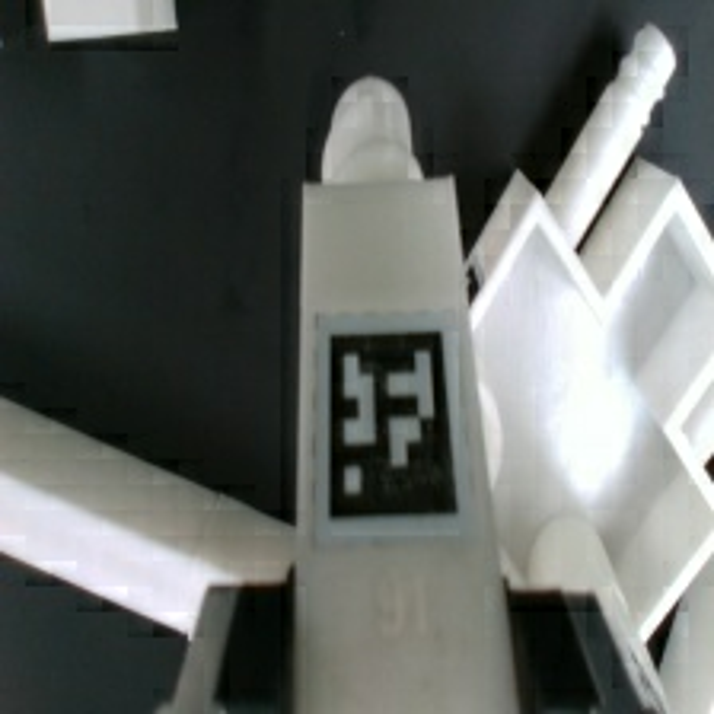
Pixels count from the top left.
- the spot at pixel (591,470) distance to camera: 20.9 centimeters
- the spot at pixel (495,253)–the spot at pixel (384,476) distance: 11.2 centimeters
- further back: the spot at pixel (680,94) or the spot at pixel (138,495): the spot at pixel (138,495)
- the spot at pixel (396,231) camera range: 9.1 centimeters
- the spot at pixel (495,253) vs the spot at pixel (384,476) farther: the spot at pixel (495,253)
- distance from camera to the spot at pixel (670,342): 19.0 centimeters
